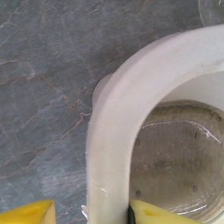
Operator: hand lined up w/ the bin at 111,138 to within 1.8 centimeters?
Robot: no
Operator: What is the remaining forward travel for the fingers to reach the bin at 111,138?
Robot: 1.1 centimeters ahead.
